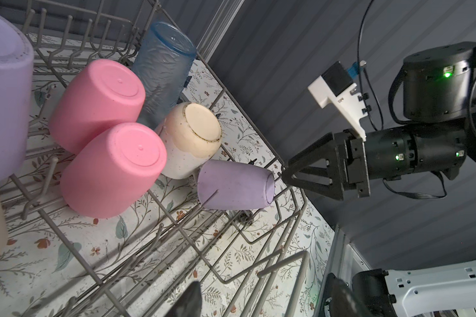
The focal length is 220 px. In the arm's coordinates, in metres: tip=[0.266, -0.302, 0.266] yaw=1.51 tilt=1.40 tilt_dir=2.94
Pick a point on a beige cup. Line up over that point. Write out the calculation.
Beige cup: pixel (189, 131)
Spot straight below the gripper: below the image
Offset right in the image ≈ -0.045 m
Offset up in the image ≈ 0.225 m
Image right, in the arm's axes = (cos(yaw), sin(yaw)) = (cos(1.51), sin(1.51)) = (0.061, 0.998)
Image up, in the arm's axes = (-sin(yaw), cos(yaw)) = (-0.998, 0.061)
Move = offset right × image right + offset up × image up = -0.045 × (0.061, 0.998) + 0.225 × (-0.998, 0.061) = (-0.227, -0.031) m
Goal = tip + move = (0.266, -0.302) + (-0.227, -0.031) = (0.039, -0.333) m
Length of the move = √((-0.227)² + (-0.031)²) = 0.229 m
Lined up to begin with (within 0.02 m)? 0.229 ≥ 0.02, so no
